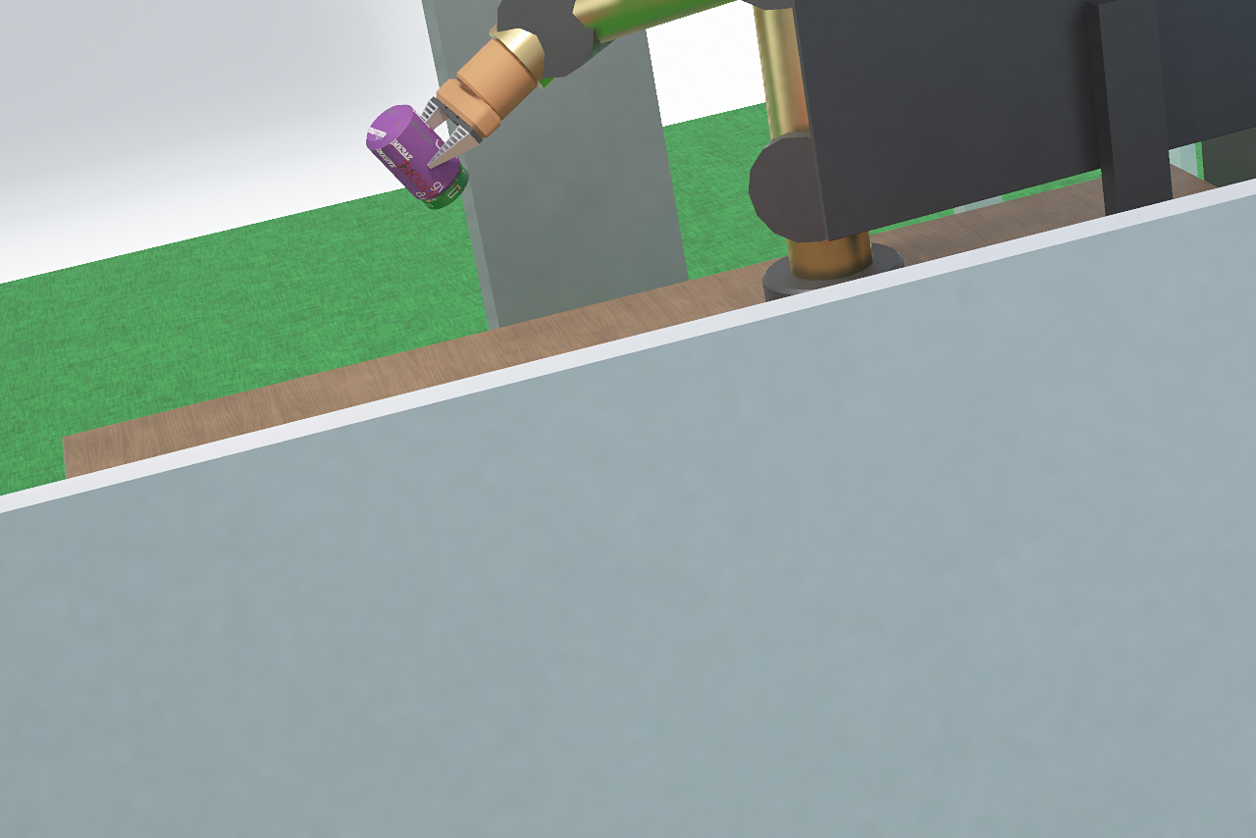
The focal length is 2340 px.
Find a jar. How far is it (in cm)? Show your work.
Pixel: (412, 155)
Edges: (378, 115), (456, 197)
Apparent size = √((456 − 378)² + (197 − 115)²) = 113 px
True size ≈ 11.3 cm
Distance = focal length × true size ÷ apparent size = 2340 × 11.3 ÷ 113 = 234.0 cm
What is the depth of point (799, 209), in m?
2.185
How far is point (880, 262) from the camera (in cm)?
224.4
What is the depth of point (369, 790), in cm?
106.6
